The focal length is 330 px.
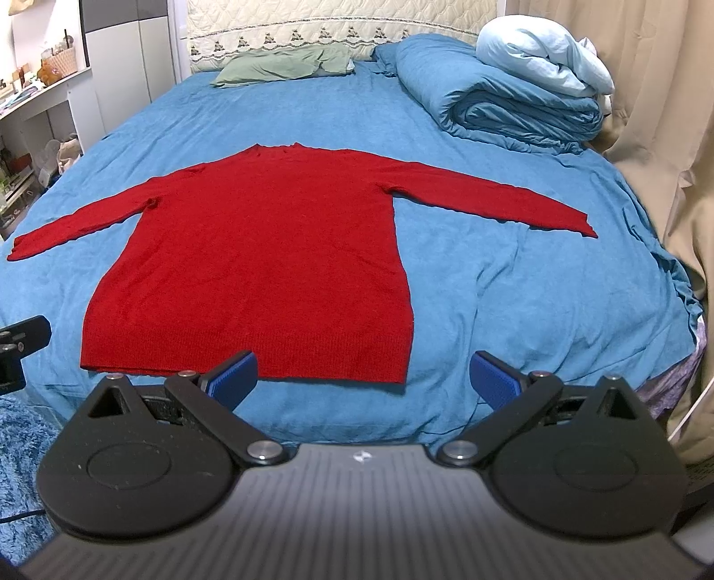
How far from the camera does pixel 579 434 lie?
0.06 metres

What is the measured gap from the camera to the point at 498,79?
19.67 inches

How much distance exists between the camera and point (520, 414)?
2.74 inches

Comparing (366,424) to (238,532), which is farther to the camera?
(366,424)

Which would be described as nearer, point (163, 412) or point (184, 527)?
point (184, 527)

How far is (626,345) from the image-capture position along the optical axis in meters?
0.28

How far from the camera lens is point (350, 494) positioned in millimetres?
48

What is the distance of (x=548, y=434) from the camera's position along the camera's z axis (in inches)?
2.30

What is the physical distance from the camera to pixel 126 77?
1.04 m

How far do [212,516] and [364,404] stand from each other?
209mm

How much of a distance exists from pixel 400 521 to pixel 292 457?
2.5 cm

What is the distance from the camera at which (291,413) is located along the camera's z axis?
23.3 centimetres

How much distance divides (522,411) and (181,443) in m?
0.08

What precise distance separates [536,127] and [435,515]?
72.0 cm

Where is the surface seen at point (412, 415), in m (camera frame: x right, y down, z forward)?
(0.038, 0.098, 0.240)

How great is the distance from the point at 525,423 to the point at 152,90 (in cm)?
198.0

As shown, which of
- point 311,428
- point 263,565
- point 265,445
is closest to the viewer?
point 263,565

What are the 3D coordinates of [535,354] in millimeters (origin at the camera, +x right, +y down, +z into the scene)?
(152, 60, 262)

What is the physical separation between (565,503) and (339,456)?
42 mm

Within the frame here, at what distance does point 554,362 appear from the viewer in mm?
262

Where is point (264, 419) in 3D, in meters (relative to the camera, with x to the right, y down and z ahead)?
(-0.073, 0.099, 0.230)

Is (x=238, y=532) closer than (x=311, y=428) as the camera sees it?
Yes

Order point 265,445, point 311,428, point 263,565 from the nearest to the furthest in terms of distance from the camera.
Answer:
point 263,565 < point 265,445 < point 311,428
